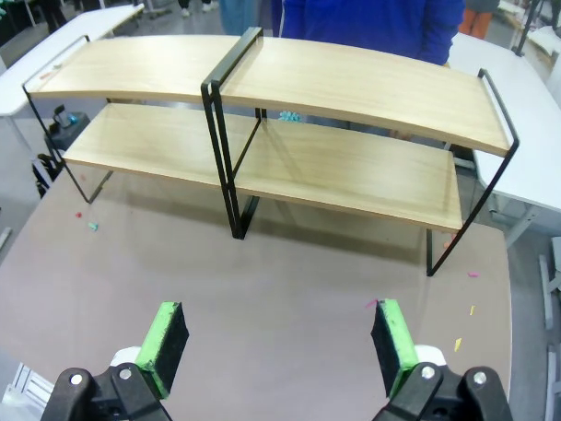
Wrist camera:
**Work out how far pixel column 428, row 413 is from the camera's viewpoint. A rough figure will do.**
roughly 8 cm

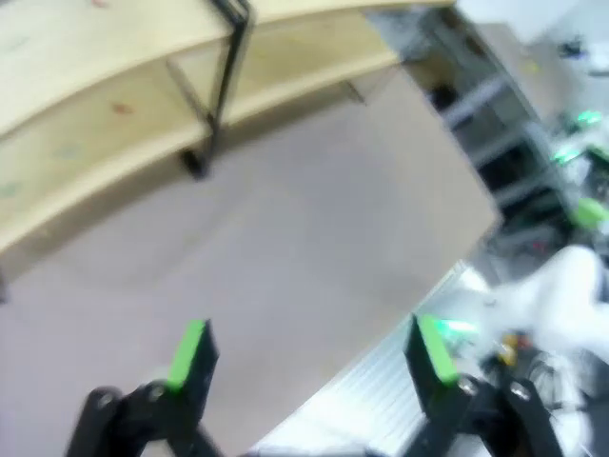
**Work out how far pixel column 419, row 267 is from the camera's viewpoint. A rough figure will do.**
roughly 69 cm

